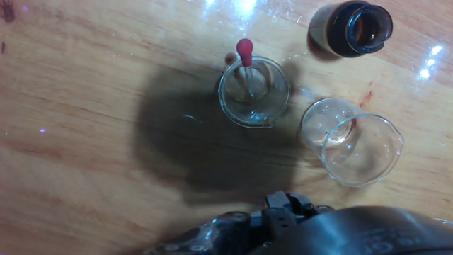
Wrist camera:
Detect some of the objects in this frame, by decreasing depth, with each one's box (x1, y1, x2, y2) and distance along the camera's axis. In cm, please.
clear glass beaker: [302, 98, 404, 187]; 42.8 cm
clear glass beaker: [218, 57, 291, 128]; 41.1 cm
brown glass bottle: [309, 1, 393, 57]; 29.0 cm
red bulb dropper: [236, 38, 253, 67]; 27.0 cm

